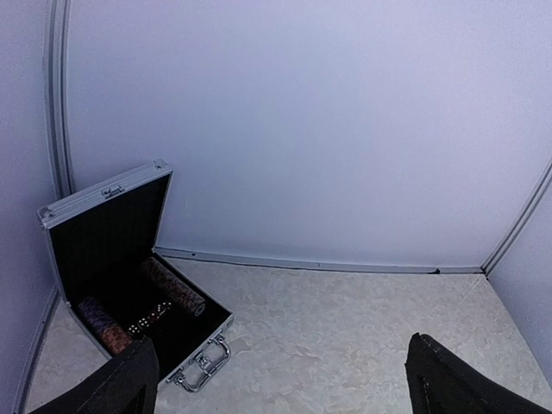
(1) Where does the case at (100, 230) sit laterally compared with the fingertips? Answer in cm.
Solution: From here, 24.2 centimeters left.
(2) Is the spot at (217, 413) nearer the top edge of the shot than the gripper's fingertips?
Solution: No.
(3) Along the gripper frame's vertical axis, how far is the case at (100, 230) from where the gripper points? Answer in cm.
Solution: Go 10.4 centimeters down.
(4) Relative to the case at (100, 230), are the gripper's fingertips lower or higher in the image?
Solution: In the image, the gripper's fingertips appear lower than the case at (100, 230).
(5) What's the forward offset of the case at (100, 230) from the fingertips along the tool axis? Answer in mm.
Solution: The case at (100, 230) is 257 millimeters ahead.
